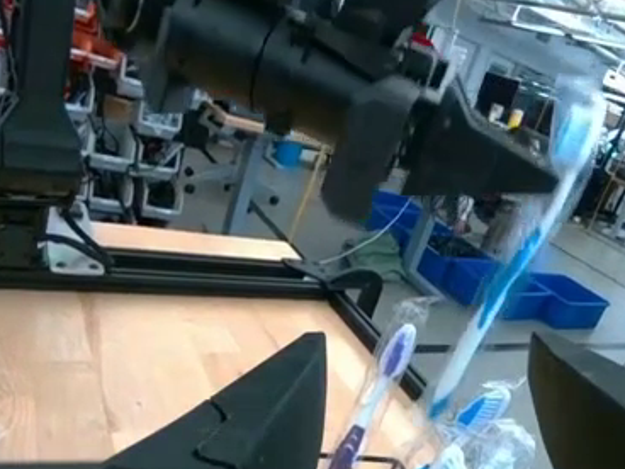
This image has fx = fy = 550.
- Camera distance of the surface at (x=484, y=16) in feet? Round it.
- 17 feet
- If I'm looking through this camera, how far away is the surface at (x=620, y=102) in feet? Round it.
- 16 feet
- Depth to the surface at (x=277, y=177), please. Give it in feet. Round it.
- 14 feet
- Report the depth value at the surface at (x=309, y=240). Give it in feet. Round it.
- 11 feet
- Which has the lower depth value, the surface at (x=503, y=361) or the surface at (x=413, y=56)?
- The surface at (x=413, y=56)
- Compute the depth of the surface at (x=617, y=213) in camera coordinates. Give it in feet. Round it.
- 16 feet
